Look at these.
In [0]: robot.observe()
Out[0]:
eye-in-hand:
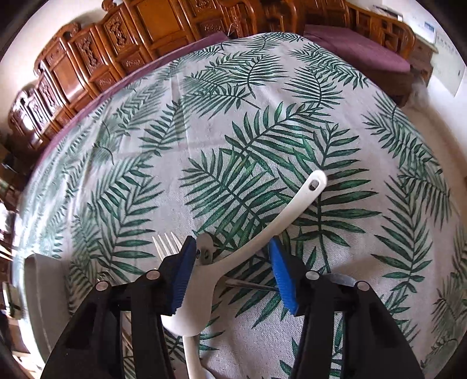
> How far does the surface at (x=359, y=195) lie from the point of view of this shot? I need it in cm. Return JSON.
{"answer_cm": 12.3}
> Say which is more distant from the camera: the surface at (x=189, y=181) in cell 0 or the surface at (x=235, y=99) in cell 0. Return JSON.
{"answer": "surface at (x=235, y=99) in cell 0"}
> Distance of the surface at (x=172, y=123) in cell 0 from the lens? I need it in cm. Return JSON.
{"answer_cm": 20.7}
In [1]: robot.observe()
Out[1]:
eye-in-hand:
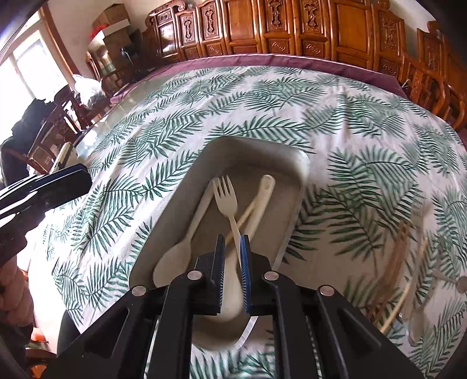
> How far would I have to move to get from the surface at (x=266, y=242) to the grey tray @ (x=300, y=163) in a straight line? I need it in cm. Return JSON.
{"answer_cm": 9.2}
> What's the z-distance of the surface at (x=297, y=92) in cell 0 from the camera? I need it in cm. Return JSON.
{"answer_cm": 18.6}
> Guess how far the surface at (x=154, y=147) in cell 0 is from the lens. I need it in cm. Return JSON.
{"answer_cm": 19.9}
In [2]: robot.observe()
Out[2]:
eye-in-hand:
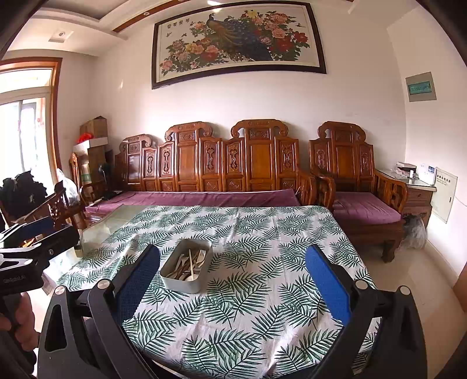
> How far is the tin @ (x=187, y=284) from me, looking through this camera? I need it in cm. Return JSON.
{"answer_cm": 43.3}
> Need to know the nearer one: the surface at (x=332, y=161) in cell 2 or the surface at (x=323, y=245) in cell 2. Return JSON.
{"answer": "surface at (x=323, y=245) in cell 2"}
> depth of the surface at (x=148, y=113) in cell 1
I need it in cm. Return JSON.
{"answer_cm": 42.9}
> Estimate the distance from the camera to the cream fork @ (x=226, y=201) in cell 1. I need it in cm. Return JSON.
{"answer_cm": 21.6}
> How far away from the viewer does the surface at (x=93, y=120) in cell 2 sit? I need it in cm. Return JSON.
{"answer_cm": 158.5}
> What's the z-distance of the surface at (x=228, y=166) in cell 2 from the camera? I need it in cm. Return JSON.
{"answer_cm": 163.0}
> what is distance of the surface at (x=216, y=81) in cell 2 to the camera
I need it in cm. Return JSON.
{"answer_cm": 147.8}
